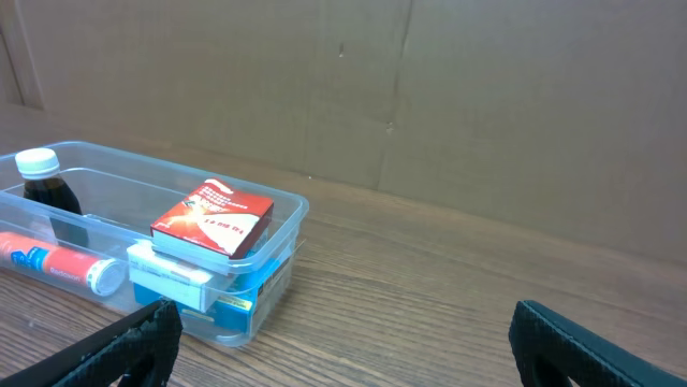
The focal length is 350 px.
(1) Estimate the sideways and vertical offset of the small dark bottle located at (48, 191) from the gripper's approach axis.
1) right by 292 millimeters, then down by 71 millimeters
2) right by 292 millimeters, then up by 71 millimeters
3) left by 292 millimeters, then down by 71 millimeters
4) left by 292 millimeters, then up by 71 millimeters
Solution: 3
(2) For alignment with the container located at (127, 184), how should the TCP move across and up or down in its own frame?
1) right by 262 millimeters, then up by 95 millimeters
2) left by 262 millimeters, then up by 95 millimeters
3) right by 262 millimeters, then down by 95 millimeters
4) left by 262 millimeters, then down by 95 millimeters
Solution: 4
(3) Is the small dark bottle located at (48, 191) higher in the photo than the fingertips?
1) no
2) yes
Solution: 2
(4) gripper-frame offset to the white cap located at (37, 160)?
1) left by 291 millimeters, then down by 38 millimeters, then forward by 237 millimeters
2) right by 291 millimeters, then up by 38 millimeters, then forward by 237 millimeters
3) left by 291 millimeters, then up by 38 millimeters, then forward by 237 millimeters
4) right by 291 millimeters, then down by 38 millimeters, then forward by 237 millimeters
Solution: 1
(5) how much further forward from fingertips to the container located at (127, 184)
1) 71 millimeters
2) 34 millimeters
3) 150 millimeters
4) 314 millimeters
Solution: 4
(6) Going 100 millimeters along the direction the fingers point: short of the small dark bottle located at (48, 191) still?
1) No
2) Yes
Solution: 2
